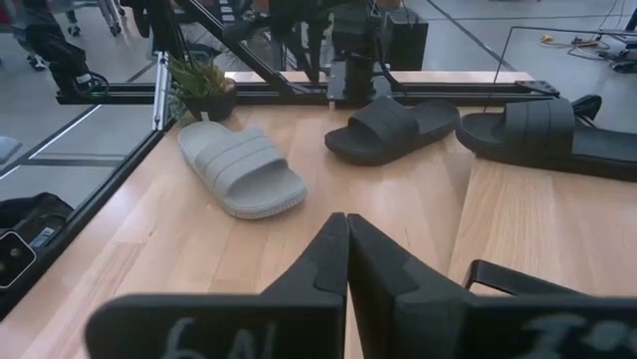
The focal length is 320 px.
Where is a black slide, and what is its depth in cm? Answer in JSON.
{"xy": [388, 130], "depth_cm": 47.0}
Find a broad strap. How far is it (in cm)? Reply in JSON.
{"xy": [540, 120], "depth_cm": 38.2}
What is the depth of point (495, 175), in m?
0.392
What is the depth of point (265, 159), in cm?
41.4
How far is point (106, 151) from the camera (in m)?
2.148
